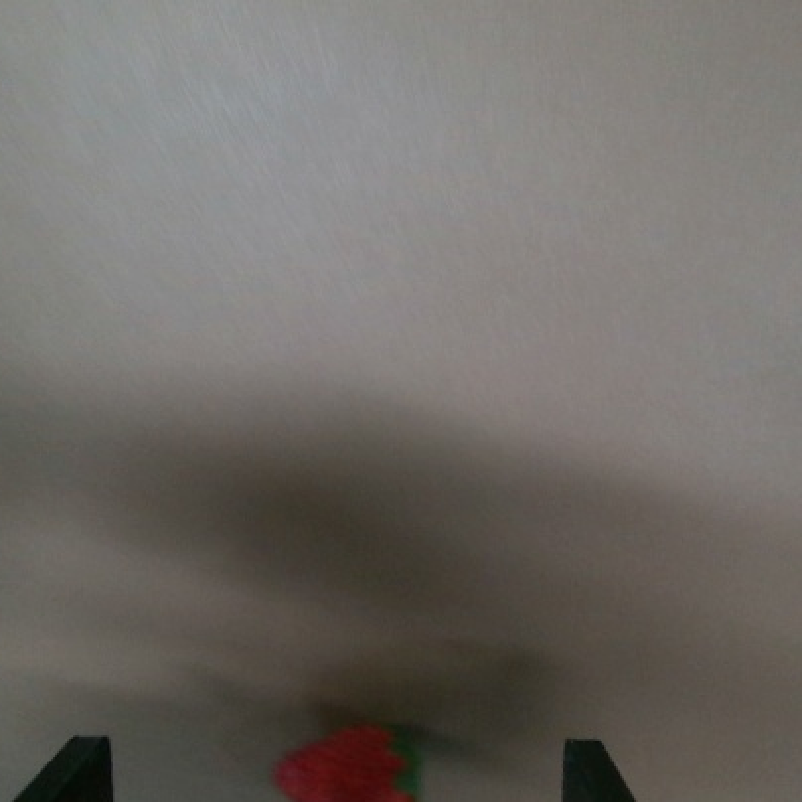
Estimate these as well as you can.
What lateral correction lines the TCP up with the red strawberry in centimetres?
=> right 0.1 cm
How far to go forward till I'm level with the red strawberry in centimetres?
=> 3.9 cm
